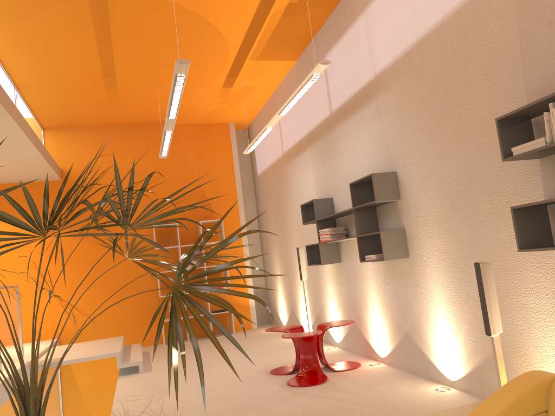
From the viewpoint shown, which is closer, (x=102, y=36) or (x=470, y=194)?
(x=470, y=194)

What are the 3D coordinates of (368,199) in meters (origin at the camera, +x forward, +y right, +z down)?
(4.80, 0.91, -0.09)

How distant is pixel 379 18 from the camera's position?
175 inches

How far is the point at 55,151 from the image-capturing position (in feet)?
26.8

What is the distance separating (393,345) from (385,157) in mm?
1835

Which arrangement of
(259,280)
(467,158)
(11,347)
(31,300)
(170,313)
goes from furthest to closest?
(259,280) > (31,300) > (11,347) > (467,158) > (170,313)

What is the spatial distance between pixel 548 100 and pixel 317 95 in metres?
3.72

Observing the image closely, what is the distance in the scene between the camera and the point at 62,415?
7635 millimetres

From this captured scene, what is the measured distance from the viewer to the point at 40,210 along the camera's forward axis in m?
7.97

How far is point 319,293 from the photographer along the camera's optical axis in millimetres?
6524

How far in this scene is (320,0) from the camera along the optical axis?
5.11 meters

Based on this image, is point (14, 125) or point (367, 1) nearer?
point (367, 1)

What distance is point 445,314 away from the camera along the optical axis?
12.7ft

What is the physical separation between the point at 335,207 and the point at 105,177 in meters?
4.50

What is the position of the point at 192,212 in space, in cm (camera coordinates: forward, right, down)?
(865, -154, 8)

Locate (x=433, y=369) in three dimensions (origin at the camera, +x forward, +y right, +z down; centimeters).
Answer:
(409, 133, 138)

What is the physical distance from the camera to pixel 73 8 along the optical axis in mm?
4716

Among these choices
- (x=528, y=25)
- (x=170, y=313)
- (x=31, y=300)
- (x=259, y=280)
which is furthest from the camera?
(x=259, y=280)

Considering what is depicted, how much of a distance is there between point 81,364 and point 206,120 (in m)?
4.67

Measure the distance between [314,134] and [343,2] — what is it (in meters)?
1.66

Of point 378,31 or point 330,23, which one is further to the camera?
point 330,23

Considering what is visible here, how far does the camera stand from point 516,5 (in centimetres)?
292

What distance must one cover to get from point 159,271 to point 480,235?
6134mm
